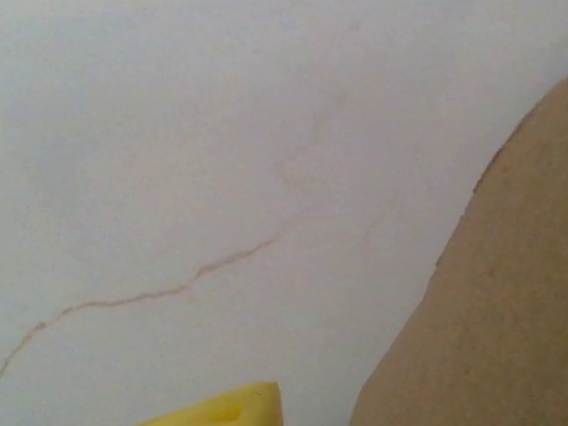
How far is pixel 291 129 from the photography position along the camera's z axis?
209 millimetres

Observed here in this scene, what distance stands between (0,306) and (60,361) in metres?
0.02

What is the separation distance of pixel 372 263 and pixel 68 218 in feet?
0.31

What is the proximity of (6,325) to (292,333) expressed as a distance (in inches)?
3.03

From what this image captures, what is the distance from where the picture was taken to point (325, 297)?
17.2cm

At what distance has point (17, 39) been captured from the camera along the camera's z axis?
0.753ft

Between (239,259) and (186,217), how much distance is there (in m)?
0.02

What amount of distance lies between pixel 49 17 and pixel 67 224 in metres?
0.10

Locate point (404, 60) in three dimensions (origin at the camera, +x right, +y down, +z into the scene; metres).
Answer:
(0.049, -0.063, 0.234)

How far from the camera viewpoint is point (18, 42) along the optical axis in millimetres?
228

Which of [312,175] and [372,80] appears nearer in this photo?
[312,175]

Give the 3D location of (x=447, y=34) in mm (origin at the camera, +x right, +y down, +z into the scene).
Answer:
(70, -77, 244)

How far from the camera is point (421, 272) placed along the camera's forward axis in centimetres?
17.8

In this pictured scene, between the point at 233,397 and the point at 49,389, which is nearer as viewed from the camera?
the point at 233,397

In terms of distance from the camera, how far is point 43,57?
0.22m

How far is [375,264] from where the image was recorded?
0.586 ft

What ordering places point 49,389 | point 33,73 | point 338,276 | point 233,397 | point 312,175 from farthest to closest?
point 33,73 > point 312,175 > point 338,276 > point 49,389 > point 233,397

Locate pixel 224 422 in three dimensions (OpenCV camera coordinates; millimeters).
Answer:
(-8, 27, 79)

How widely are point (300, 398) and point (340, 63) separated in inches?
5.25

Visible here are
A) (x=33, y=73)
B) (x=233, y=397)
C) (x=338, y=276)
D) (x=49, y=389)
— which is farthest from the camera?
(x=33, y=73)

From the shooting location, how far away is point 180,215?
0.19 metres

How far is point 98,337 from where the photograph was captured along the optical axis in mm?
163

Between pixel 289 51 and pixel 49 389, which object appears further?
pixel 289 51
